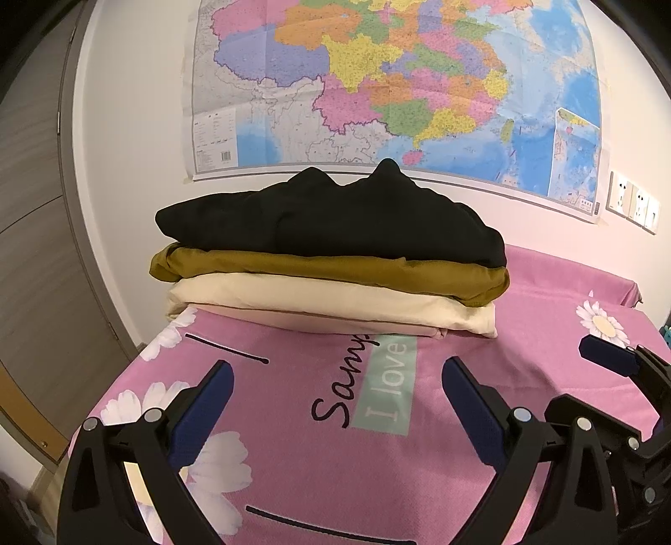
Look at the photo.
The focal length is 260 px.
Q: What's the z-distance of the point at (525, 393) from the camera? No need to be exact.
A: 18 centimeters.
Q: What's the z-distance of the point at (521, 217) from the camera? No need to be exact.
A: 36 centimeters.
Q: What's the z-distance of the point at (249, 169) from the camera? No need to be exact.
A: 47 centimeters.
